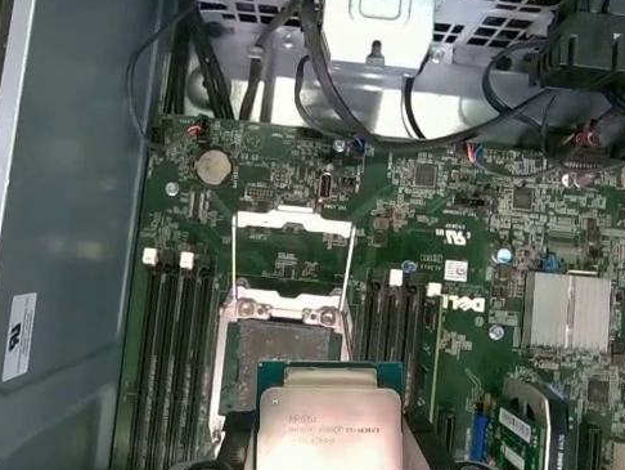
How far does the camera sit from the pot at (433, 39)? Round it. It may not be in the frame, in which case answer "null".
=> null
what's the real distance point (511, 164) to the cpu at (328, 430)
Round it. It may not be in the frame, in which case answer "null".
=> 0.21 m
